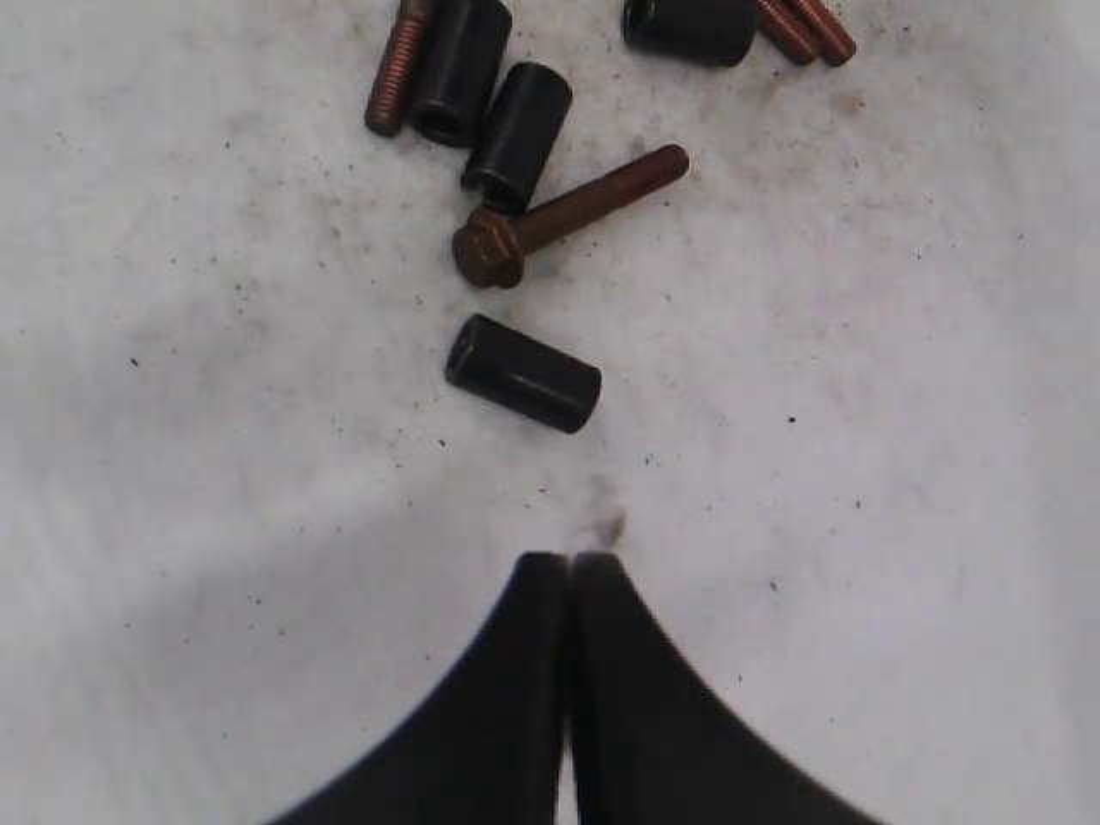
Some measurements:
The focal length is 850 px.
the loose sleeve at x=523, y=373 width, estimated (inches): 0.7
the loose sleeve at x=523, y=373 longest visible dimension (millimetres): 36
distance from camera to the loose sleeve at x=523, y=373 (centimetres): 19.4
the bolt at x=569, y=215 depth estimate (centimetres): 21.2
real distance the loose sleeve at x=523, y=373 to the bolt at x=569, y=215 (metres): 0.045
